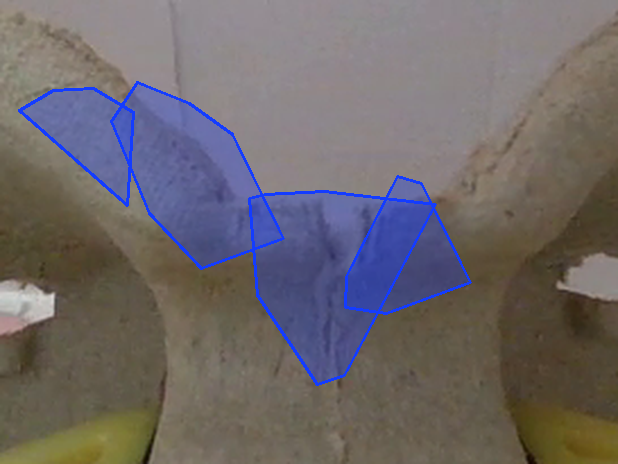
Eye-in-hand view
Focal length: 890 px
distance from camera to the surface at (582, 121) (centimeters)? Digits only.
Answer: 6.2
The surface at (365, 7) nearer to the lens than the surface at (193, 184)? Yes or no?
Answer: no
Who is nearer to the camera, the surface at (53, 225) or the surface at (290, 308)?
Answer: surface at (290, 308)
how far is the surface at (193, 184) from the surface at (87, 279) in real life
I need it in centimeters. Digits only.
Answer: 3.9
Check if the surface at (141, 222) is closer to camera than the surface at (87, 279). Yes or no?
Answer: yes
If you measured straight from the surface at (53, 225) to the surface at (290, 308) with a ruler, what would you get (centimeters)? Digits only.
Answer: 3.6
